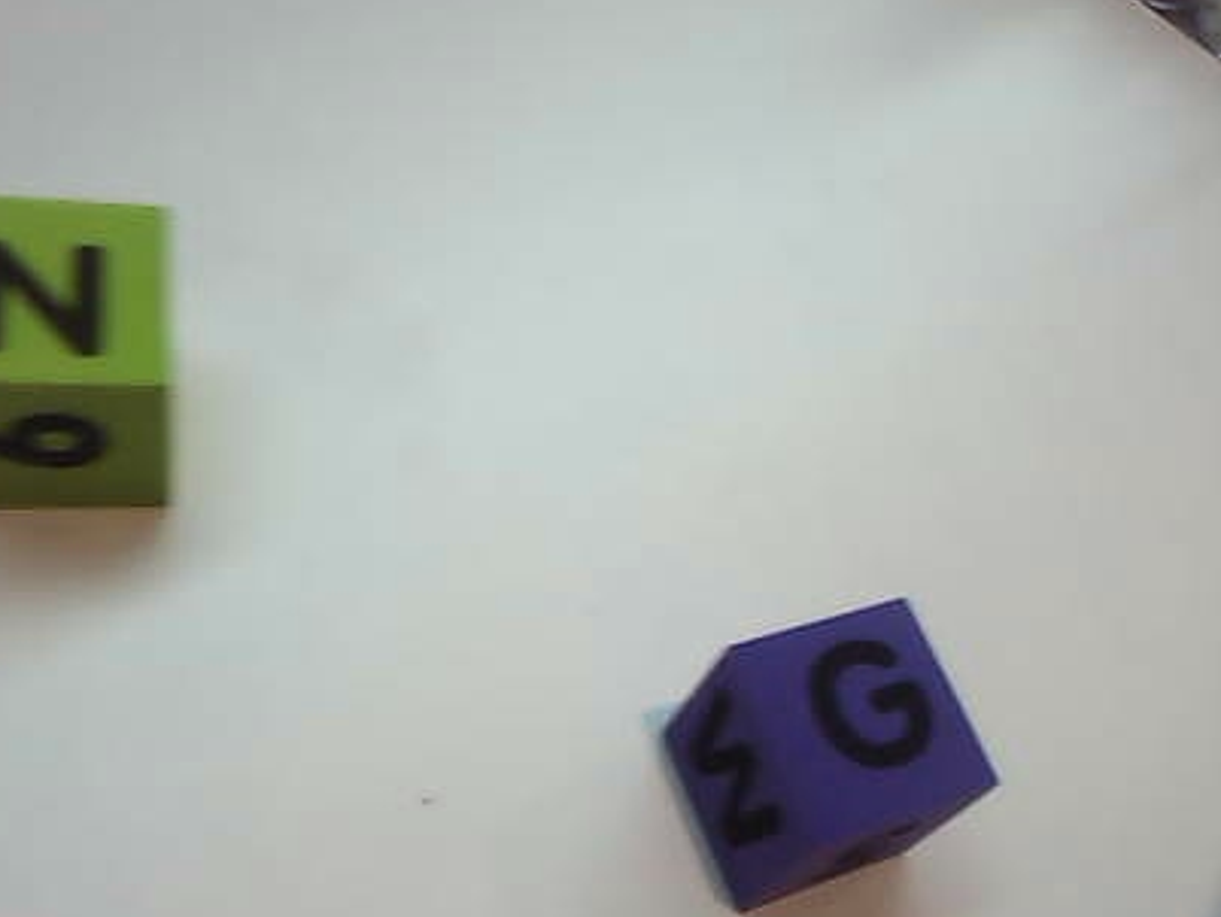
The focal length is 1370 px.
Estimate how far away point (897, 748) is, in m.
0.310
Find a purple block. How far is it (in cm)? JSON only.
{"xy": [827, 745], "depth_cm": 30.5}
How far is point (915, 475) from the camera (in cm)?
41.8
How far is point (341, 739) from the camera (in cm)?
32.6
